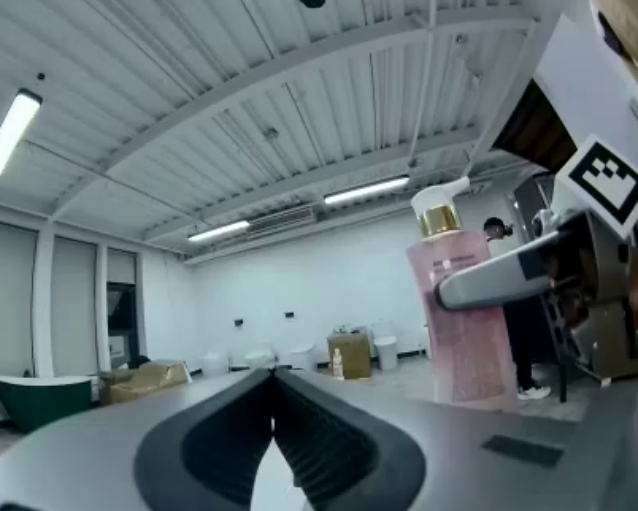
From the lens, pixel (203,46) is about 47.2 in away.
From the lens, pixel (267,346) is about 156.9 in away.
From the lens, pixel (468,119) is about 115.0 in away.
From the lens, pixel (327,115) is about 92.7 in away.
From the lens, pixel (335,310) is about 158.6 in away.
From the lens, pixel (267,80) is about 62.3 in away.
